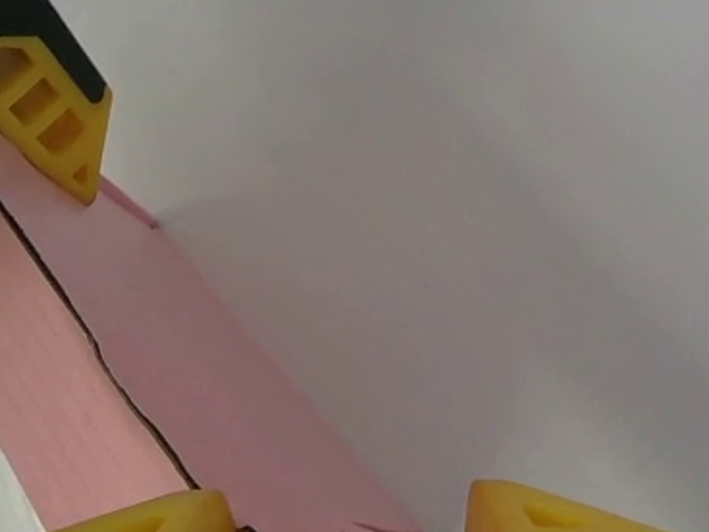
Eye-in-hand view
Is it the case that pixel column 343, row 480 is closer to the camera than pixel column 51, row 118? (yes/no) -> No.
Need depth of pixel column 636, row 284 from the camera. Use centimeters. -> Around 22.7 centimetres.
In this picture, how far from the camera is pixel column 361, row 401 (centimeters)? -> Around 23.5 centimetres.
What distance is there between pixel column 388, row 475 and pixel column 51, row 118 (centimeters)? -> Around 13.7 centimetres.
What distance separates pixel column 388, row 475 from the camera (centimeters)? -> Around 22.6 centimetres.
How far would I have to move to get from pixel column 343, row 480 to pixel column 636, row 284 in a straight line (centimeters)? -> Around 10.5 centimetres.
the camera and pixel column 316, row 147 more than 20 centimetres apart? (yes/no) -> Yes.
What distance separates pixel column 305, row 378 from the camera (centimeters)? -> Around 24.2 centimetres.
